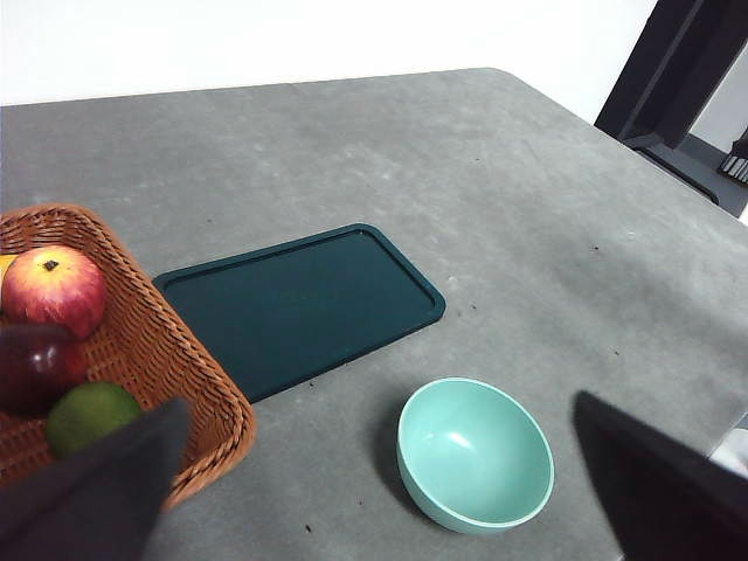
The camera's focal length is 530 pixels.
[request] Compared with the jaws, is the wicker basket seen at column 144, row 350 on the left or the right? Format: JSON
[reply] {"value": "left"}
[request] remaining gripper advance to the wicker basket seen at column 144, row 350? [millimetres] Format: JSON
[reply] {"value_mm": 280}
